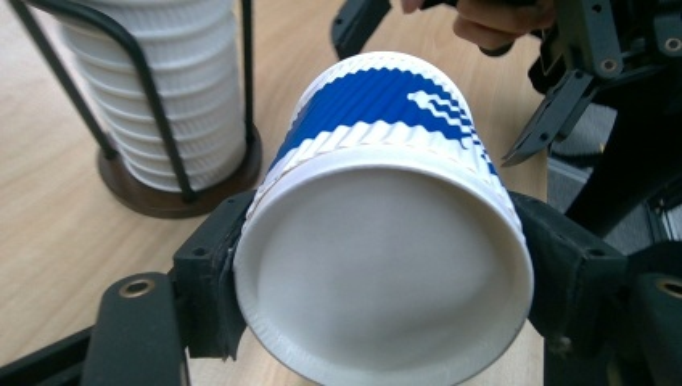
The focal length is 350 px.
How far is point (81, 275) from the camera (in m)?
0.193
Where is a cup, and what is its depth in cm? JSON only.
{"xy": [385, 269], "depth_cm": 7.1}
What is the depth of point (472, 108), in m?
0.347
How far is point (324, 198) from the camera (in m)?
0.065
